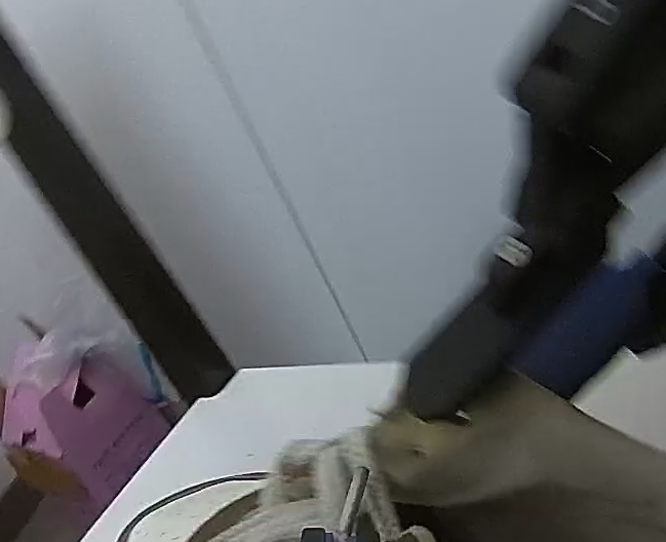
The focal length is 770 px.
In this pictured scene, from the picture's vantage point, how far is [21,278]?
2.880 ft

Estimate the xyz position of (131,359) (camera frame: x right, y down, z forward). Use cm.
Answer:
(-22.0, 9.4, 82.0)

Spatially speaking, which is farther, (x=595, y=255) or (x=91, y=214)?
(x=91, y=214)

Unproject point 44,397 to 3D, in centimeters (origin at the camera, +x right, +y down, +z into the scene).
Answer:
(-31.4, 13.2, 78.8)

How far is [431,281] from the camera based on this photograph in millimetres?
651

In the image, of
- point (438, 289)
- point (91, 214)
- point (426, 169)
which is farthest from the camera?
point (438, 289)

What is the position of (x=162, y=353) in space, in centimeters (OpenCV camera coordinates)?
(-9.9, 4.7, 43.8)

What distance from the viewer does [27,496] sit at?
1138mm

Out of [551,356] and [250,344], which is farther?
[250,344]

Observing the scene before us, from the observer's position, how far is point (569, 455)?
0.15m

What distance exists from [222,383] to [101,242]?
106 millimetres

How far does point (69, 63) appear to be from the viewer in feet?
2.15

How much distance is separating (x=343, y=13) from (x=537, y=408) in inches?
17.36

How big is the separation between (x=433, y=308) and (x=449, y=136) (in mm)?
168

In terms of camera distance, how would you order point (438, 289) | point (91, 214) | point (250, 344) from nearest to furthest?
point (91, 214) → point (438, 289) → point (250, 344)

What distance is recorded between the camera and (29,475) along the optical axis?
86.7 cm

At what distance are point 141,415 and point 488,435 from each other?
74.4 centimetres

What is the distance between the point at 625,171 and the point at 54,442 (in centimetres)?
75.8

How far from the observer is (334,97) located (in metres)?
0.58

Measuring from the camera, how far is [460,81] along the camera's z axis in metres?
0.53

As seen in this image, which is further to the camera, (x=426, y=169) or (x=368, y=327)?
(x=368, y=327)

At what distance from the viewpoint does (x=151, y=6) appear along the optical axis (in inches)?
23.20

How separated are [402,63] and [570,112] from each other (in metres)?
0.43
